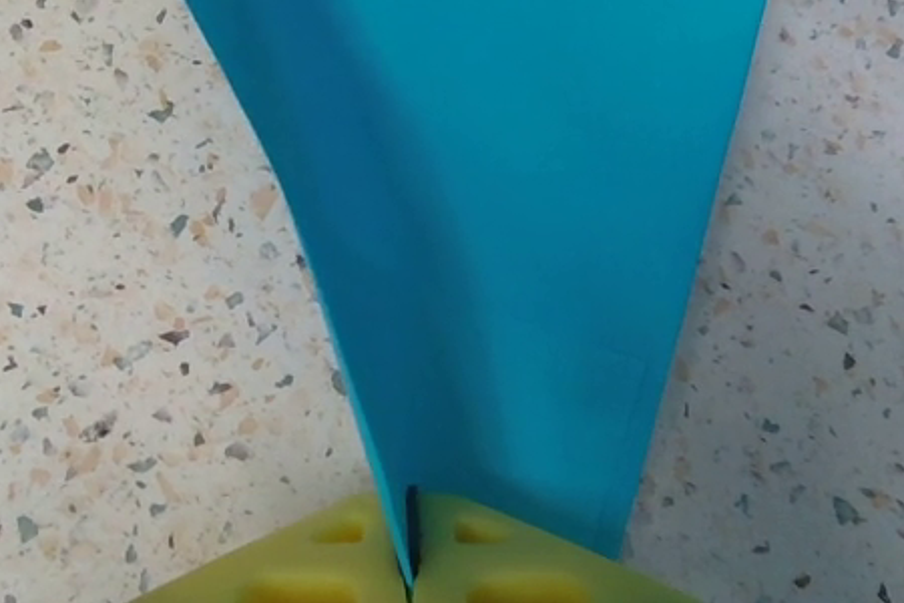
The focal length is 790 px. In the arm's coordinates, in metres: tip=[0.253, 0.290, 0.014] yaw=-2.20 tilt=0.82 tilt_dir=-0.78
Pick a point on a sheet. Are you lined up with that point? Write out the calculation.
Sheet: at (499, 97)
Going straight down, the gripper lands at: (404, 537)
Error right in the picture: about 0.014 m
Error up in the picture: about 0.059 m
Picture right, in the arm's axes = (cos(yaw), sin(yaw)) = (cos(-2.20), sin(-2.20)) = (-0.589, -0.808)
Picture up, in the arm's axes = (-sin(yaw), cos(yaw)) = (0.808, -0.589)
Move = error right * picture right + error up * picture up = 0.014 * (-0.589, -0.808) + 0.059 * (0.808, -0.589) = (0.039, -0.046) m
Goal = tip + move = (0.253, 0.290) + (0.039, -0.046) = (0.292, 0.244) m
Distance to move = sqrt(0.039^2 + (-0.046)^2) = 0.060 m
Lined up (within 0.02 m)? 0.060 >= 0.02, so no
